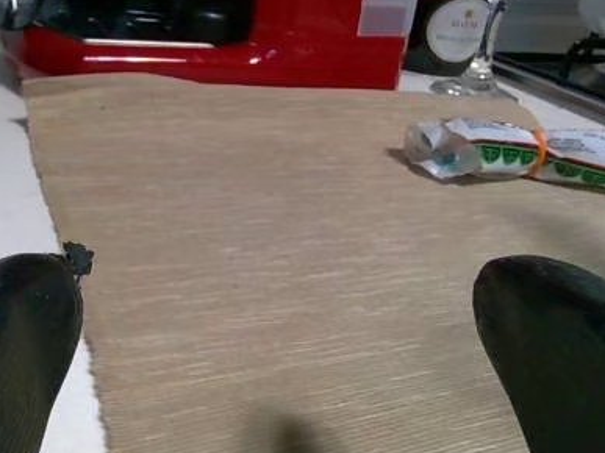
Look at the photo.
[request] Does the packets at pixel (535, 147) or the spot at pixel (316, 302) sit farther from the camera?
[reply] The packets at pixel (535, 147).
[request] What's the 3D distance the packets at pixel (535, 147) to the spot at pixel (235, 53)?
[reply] 17.5 cm.
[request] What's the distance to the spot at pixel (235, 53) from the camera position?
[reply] 37.8 cm.
